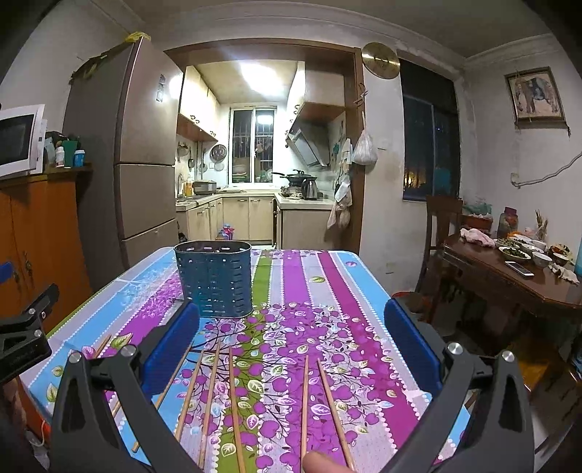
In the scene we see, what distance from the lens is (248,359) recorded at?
0.32 meters

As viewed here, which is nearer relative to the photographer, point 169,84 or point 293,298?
point 293,298

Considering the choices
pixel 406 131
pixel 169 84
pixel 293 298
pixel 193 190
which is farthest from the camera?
pixel 193 190

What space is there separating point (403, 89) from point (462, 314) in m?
2.01

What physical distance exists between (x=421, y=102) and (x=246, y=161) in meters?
2.83

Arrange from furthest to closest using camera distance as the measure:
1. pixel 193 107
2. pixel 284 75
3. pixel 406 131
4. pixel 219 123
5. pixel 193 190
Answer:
pixel 219 123, pixel 193 190, pixel 284 75, pixel 193 107, pixel 406 131

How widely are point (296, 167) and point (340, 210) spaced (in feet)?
6.92

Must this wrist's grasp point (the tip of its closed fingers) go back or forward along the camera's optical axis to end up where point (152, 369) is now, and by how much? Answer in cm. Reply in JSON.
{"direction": "back", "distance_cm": 6.9}

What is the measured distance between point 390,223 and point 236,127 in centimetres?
301.0

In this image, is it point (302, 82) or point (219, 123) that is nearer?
point (302, 82)

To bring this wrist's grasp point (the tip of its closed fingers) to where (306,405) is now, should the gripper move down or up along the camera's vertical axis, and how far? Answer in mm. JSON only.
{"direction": "down", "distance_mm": 178}

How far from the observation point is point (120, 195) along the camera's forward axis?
77.0 centimetres

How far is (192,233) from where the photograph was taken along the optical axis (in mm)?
1913

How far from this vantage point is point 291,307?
472mm

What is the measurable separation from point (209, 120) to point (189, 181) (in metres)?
0.94

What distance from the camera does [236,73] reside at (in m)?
2.10

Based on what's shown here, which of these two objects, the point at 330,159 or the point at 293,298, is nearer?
the point at 293,298

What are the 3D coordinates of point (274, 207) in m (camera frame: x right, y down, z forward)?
(-0.254, -0.477, 3.129)

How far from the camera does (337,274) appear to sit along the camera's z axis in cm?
64.8

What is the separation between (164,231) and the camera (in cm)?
120.2

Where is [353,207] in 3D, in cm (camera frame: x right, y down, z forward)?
(46.4, -25.5, 165.0)

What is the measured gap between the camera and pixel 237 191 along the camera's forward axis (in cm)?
325.2

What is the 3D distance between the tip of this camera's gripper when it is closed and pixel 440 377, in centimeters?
9.1

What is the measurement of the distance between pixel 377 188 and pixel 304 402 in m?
1.59

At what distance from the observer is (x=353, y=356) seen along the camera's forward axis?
0.33 meters

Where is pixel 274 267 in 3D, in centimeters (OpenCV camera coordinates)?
(-5.5, 8.1, 68.0)

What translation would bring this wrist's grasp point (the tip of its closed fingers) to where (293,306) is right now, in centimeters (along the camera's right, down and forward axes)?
(0.2, 10.8, 34.9)
